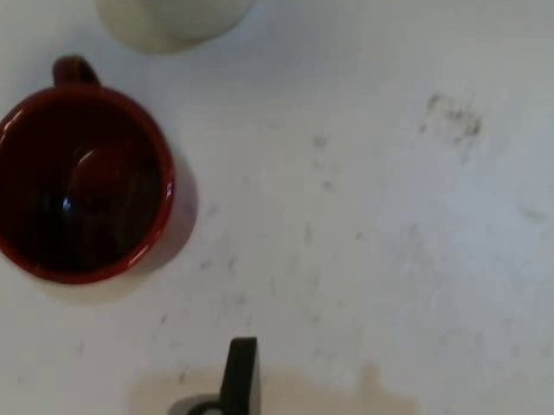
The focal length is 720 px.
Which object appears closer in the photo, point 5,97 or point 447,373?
point 447,373

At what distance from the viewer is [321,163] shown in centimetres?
43.7

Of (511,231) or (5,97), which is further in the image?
(5,97)

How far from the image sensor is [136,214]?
17.38 inches

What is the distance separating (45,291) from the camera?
44.5 centimetres

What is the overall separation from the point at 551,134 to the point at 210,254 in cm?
21.3

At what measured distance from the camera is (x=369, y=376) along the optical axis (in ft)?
1.371

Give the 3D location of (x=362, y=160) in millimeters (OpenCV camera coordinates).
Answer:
(51, -28, 434)

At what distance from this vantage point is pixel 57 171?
42.8cm

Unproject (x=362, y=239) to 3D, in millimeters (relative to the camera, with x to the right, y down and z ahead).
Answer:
(51, 19, 428)

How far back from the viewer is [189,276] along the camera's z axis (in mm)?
437

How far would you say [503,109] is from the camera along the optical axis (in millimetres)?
430

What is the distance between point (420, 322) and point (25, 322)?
0.783 ft

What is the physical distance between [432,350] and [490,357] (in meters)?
0.032

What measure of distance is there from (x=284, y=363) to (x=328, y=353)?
2.7 centimetres

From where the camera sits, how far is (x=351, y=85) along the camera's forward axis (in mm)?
441

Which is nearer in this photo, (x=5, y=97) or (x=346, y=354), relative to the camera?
(x=346, y=354)

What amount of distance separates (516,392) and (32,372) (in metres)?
0.286

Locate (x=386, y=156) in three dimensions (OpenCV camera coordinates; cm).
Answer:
(6.5, -3.0, 43.3)

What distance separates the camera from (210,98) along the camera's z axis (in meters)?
0.450

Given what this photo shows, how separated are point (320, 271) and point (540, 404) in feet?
0.476
